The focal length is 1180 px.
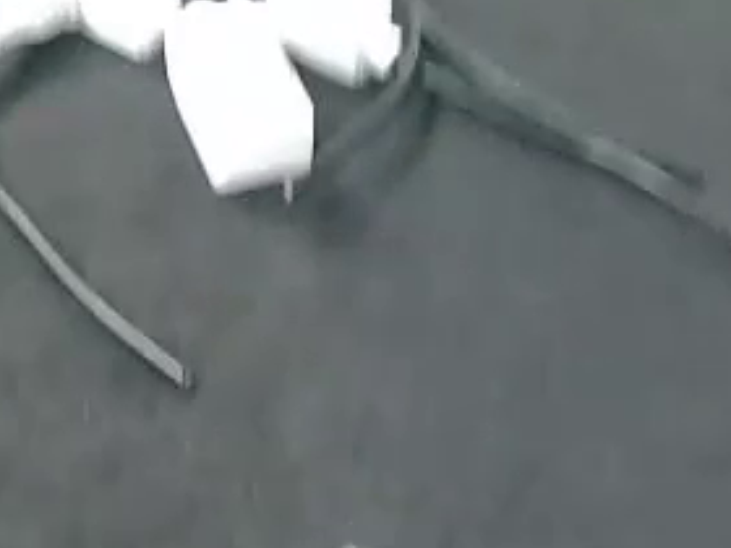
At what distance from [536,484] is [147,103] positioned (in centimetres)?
15.4

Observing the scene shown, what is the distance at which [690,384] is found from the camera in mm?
296

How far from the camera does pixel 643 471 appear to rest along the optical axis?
0.922 feet

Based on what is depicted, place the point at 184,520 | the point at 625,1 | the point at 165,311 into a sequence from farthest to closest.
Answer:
1. the point at 625,1
2. the point at 165,311
3. the point at 184,520

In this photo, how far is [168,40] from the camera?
1.153 ft

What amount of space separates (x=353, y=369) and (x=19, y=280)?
8.7cm

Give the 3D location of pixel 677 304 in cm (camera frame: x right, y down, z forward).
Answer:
(8.3, 0.8, 31.0)

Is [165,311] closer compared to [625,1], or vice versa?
[165,311]

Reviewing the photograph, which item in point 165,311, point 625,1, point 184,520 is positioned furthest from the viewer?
point 625,1

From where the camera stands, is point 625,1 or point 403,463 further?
point 625,1

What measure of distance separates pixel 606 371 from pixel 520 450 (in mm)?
33

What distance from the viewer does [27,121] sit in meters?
0.34

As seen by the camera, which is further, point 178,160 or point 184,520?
point 178,160

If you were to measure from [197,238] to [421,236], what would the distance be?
5.9 centimetres

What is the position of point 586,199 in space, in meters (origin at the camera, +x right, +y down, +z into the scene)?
(0.061, -0.021, 0.328)

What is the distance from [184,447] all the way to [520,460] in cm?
8.0

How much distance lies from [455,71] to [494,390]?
0.11 m

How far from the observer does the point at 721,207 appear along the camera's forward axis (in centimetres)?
32.9

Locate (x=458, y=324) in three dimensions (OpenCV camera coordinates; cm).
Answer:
(2.4, 1.3, 30.4)

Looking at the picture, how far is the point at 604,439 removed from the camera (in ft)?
0.94

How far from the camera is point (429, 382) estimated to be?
11.56 inches

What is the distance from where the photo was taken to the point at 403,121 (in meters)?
0.34

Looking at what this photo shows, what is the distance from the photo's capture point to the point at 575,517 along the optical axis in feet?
0.90
